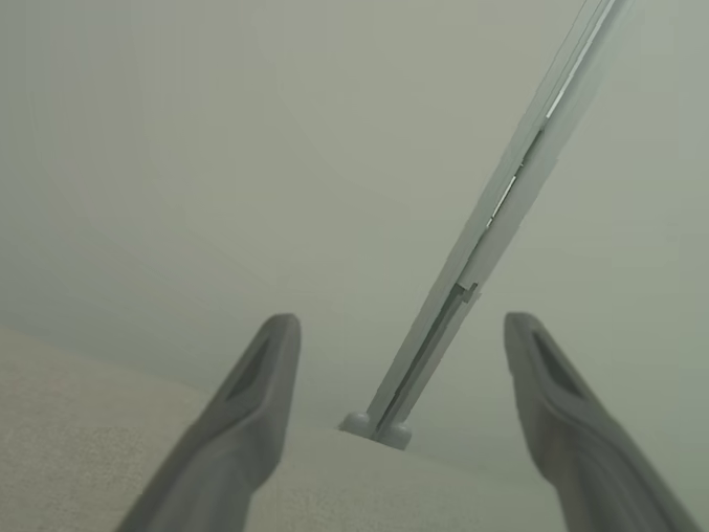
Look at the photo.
Estimate the distance from the camera to pixel (79, 417). No need to be exact. Answer in a sentence.
The range from the camera to pixel (79, 417) is 37 cm.
Depth estimate for pixel (98, 145), please. No need to be exact. Answer in a sentence.
The depth of pixel (98, 145) is 64 cm.
depth of pixel (339, 434)
No need to be exact. Answer in a sentence.
Looking through the camera, pixel (339, 434) is about 49 cm away.
Give the 3D distance separating pixel (79, 417) and pixel (5, 223). No need to be exact. Answer in a sentence.
Pixel (79, 417) and pixel (5, 223) sit about 40 cm from each other.
How do pixel (111, 195) and pixel (264, 348) compare, which is closer to the camera? Answer in a sentence.
Out of pixel (111, 195) and pixel (264, 348), closest to the camera is pixel (264, 348).
In the actual world, pixel (264, 348) is how far from pixel (111, 195)? No need to be exact. Answer in a sentence.
Pixel (111, 195) lies at a distance from pixel (264, 348) of about 64 cm.
